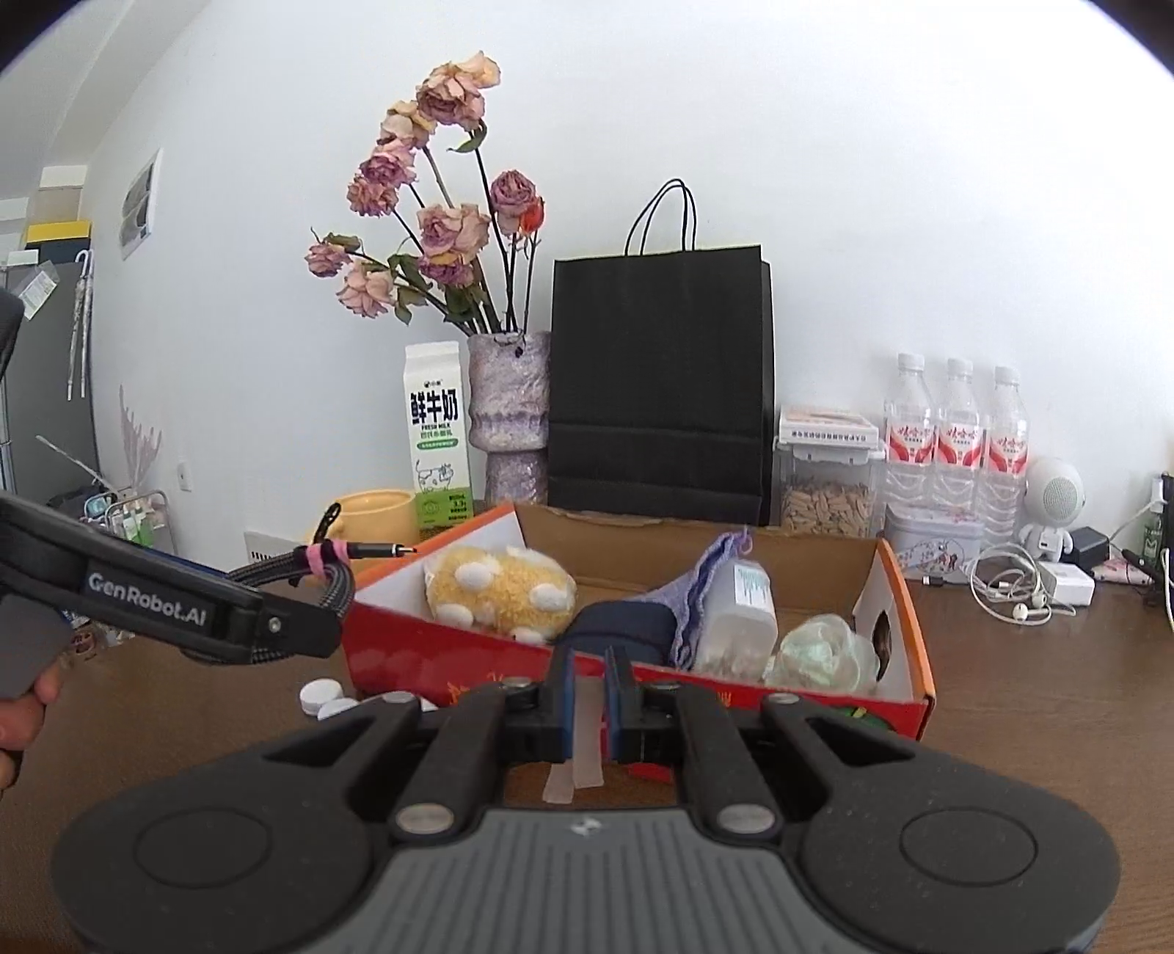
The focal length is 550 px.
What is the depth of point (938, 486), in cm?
52.1
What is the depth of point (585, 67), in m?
0.58
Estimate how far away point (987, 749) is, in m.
0.23
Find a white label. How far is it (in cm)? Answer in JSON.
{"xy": [752, 584], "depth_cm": 31.5}
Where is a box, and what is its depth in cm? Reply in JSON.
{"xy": [829, 452], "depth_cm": 48.1}
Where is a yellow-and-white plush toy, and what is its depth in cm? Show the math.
Position in the image: (519, 594)
Endpoints: (425, 572), (573, 606)
Apparent size = √((573 - 425)² + (606 - 572)²) = 152 px
Physical size ≈ 10.2 cm
Depth = focal length · physical size / apparent size = 550 · 10.2 / 152 = 36.9 cm
